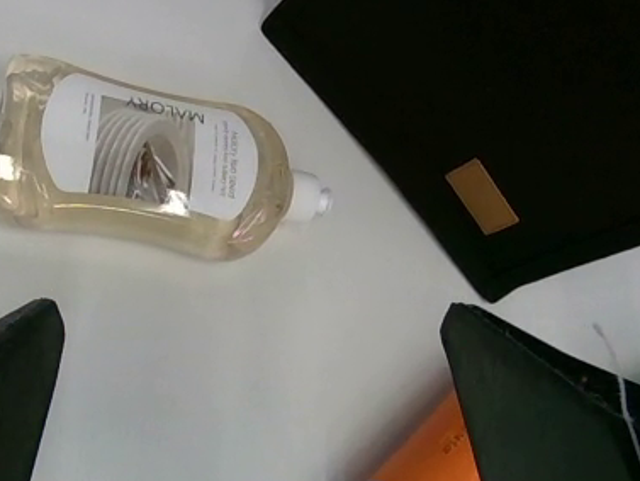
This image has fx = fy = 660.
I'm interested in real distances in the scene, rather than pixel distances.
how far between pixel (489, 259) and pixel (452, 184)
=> 6.0 centimeters
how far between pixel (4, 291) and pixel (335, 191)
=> 21.7 centimeters
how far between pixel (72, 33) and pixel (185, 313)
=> 18.1 centimeters
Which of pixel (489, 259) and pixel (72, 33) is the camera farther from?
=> pixel (489, 259)
